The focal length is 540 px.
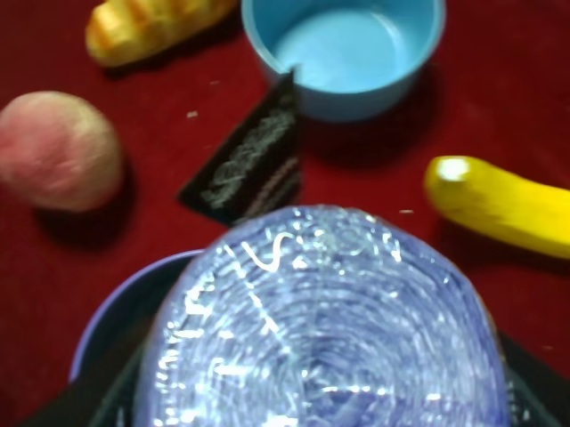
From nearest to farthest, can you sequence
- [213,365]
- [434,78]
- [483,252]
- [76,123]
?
1. [213,365]
2. [76,123]
3. [483,252]
4. [434,78]

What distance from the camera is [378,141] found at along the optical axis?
35.2cm

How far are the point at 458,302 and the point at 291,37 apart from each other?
12.40 inches

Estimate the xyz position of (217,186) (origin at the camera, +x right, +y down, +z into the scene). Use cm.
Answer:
(-2.9, -1.2, 22.4)

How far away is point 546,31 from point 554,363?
222 millimetres

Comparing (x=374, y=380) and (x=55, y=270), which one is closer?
(x=374, y=380)

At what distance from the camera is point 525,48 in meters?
0.37

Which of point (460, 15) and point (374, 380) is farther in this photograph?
point (460, 15)

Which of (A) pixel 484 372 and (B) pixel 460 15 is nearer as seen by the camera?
(A) pixel 484 372

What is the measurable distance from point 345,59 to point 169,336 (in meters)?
0.31

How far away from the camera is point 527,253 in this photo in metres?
0.33

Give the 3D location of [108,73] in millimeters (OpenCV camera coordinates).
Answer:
(-121, -96, 371)

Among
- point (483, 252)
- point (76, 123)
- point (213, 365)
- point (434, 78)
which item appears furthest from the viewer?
point (434, 78)

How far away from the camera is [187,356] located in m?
0.08

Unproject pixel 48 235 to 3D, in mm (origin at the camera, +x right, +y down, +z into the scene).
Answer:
(-149, 13, 341)

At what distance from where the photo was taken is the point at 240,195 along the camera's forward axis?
241 millimetres

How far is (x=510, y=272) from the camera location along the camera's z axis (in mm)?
327

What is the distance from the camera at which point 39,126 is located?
288 millimetres

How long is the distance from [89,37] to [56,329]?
18.6 centimetres

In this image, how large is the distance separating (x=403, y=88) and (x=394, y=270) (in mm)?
258

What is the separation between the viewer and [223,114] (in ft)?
1.19

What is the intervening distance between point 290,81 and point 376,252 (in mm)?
152

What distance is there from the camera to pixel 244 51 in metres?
0.37
